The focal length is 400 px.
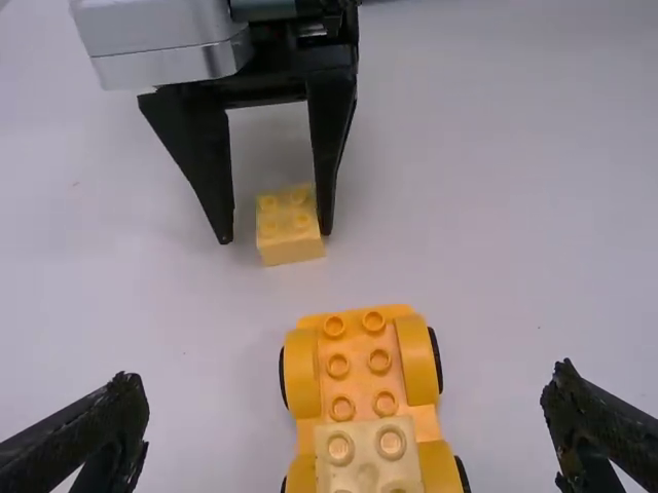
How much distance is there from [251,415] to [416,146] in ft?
0.587

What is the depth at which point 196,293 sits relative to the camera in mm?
209

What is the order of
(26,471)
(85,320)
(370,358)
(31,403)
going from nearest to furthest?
(26,471) → (370,358) → (31,403) → (85,320)

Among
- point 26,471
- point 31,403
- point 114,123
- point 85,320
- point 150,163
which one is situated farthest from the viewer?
point 114,123

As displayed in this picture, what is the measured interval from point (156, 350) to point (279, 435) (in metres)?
0.075

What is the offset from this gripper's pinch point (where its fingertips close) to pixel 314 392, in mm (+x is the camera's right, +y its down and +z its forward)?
(-9, 17, 51)

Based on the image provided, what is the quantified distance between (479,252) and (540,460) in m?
0.095

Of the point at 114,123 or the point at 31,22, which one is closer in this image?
the point at 114,123

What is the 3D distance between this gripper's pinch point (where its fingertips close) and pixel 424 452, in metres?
0.054

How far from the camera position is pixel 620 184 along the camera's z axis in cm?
21.5

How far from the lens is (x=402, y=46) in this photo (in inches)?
12.36

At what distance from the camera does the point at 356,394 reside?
0.148 m

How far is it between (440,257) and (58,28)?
462 mm

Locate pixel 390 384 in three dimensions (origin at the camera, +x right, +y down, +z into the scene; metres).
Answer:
(0.019, 0.050, 0.149)

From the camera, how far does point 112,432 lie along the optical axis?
0.266 ft

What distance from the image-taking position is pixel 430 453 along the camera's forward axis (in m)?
0.128

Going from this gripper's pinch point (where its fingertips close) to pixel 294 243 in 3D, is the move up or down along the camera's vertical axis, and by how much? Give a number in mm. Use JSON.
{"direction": "up", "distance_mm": 38}

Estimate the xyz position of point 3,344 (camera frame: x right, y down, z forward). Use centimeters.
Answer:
(-17.3, 4.9, 20.6)

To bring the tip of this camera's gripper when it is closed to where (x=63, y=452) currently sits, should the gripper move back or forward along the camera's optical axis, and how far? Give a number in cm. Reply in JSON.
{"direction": "back", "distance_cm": 2.7}

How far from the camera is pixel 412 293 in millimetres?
194

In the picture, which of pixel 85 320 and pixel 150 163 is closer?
pixel 85 320

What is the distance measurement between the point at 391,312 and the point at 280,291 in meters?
0.064

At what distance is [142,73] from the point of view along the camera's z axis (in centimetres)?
12.1

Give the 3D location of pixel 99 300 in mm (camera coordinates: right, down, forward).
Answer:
(-128, 27, 214)

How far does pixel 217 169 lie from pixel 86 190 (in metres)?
0.129

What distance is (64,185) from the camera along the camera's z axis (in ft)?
0.889

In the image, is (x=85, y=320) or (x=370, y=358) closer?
(x=370, y=358)
